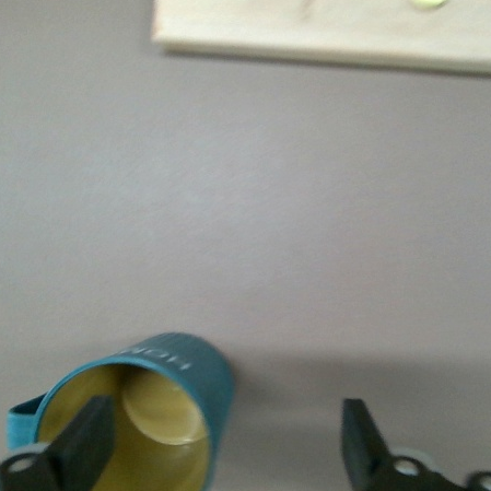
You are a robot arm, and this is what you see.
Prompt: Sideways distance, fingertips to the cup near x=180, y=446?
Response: Left by 3.9 cm

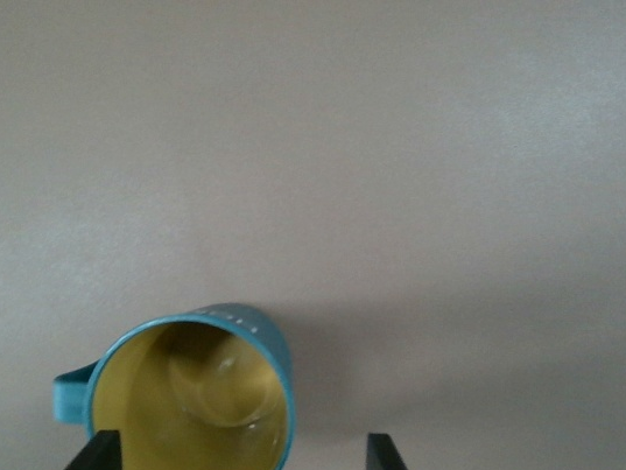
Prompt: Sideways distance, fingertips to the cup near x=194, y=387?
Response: Left by 3.9 cm

